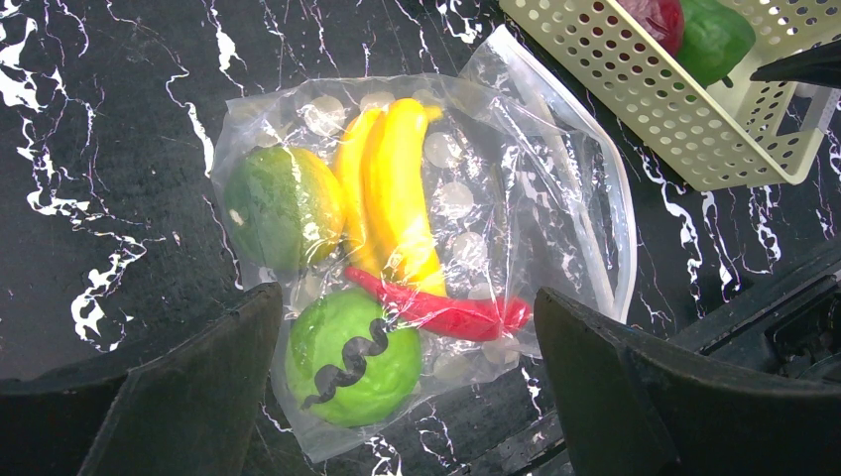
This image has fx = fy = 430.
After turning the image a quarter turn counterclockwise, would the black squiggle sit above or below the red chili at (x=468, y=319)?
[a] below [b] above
[a]
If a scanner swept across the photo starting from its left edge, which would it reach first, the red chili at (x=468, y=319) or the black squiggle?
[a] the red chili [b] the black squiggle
[b]
